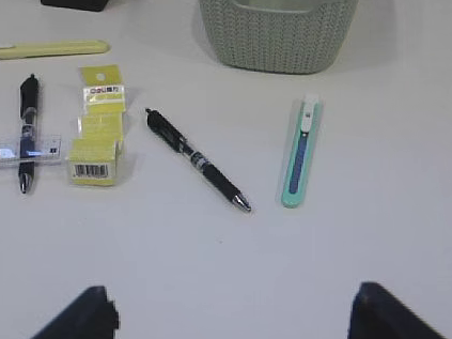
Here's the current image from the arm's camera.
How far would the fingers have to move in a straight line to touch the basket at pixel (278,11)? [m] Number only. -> 0.375
